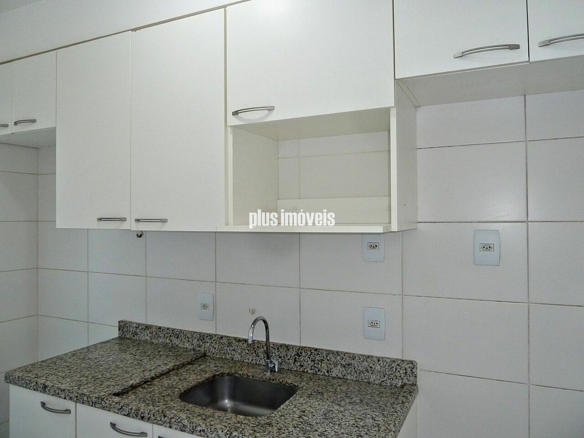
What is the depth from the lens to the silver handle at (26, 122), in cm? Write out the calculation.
Edges: (13, 123), (36, 120)
Physical size across the line of sight: about 10.0 cm
Apparent size = sqrt((36 - 13)^2 + (123 - 120)^2) = 23 px
Focal length: about 420 px
Depth = focal length * physical size / apparent size = 420 * 10.0 / 23 = 182.6 cm
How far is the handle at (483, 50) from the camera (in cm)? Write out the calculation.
Edges: (454, 54), (519, 45)
Physical size across the line of sight: about 17.3 cm
Apparent size = sqrt((519 - 454)^2 + (54 - 45)^2) = 66 px
Depth = focal length * physical size / apparent size = 420 * 17.3 / 66 = 110.1 cm
